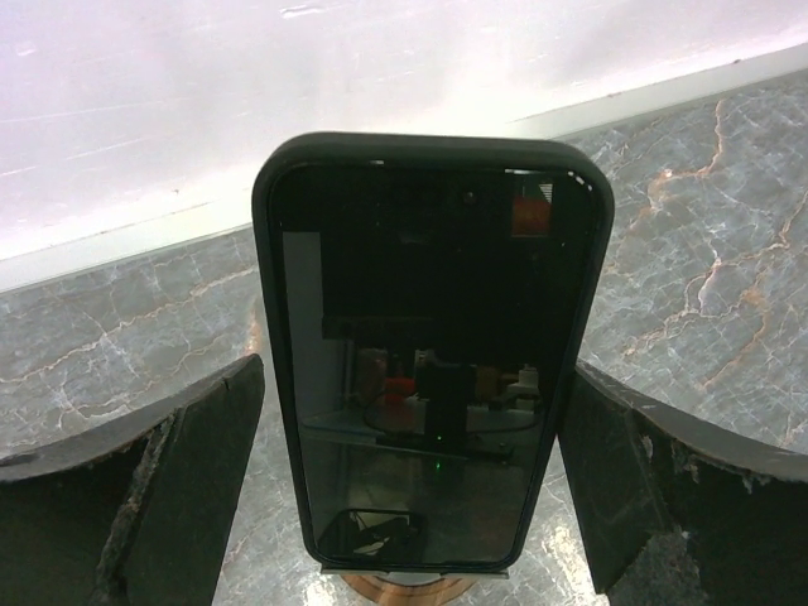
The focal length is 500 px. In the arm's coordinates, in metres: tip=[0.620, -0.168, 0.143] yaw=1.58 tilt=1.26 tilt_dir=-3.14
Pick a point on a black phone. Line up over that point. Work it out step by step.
Black phone: pixel (431, 264)
Where the gripper would land: (405, 366)
Offset right in the image: about 0.005 m
Offset up in the image: about 0.009 m
Image right, in the arm's axes = (cos(yaw), sin(yaw)) = (cos(1.58), sin(1.58)) = (-0.009, 1.000)
Image up, in the arm's axes = (-sin(yaw), cos(yaw)) = (-1.000, -0.009)
Move = offset right * image right + offset up * image up = 0.005 * (-0.009, 1.000) + 0.009 * (-1.000, -0.009) = (-0.009, 0.005) m
Goal = tip + move = (0.620, -0.168) + (-0.009, 0.005) = (0.611, -0.163) m
Length of the move = sqrt((-0.009)^2 + 0.005^2) = 0.010 m
Lined up to begin with (within 0.02 m)? 0.010 < 0.02, so yes
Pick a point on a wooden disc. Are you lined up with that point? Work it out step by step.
Wooden disc: pixel (447, 587)
Where the gripper would land: (405, 366)
Offset right in the image: about 0.021 m
Offset up in the image: about -0.076 m
Image right, in the arm's axes = (cos(yaw), sin(yaw)) = (cos(1.58), sin(1.58)) = (-0.009, 1.000)
Image up, in the arm's axes = (-sin(yaw), cos(yaw)) = (-1.000, -0.009)
Move = offset right * image right + offset up * image up = 0.021 * (-0.009, 1.000) + (-0.076) * (-1.000, -0.009) = (0.076, 0.022) m
Goal = tip + move = (0.620, -0.168) + (0.076, 0.022) = (0.696, -0.146) m
Length of the move = sqrt(0.076^2 + 0.022^2) = 0.079 m
Lined up (within 0.02 m)? 0.079 >= 0.02, so no
